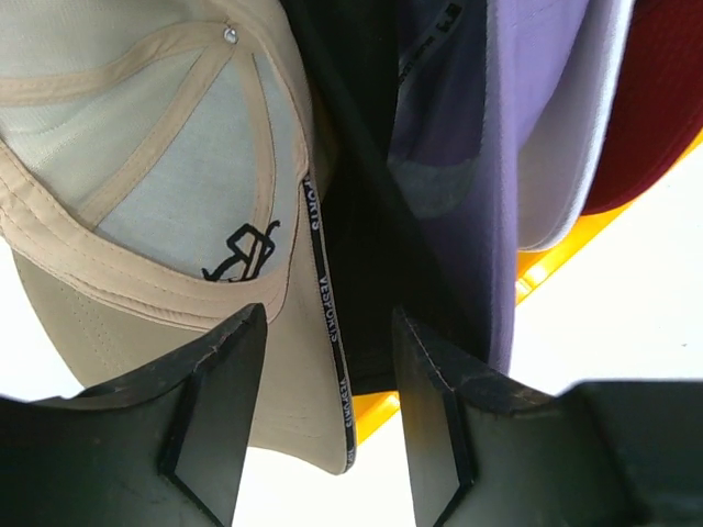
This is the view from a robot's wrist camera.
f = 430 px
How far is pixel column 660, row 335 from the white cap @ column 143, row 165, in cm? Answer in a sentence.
It's about 32 centimeters.
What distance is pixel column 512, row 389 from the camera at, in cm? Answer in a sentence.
I'd estimate 8 centimeters.
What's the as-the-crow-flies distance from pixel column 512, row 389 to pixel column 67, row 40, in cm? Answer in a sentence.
It comes to 24 centimeters.
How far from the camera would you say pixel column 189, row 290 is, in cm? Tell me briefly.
22 centimeters or so.
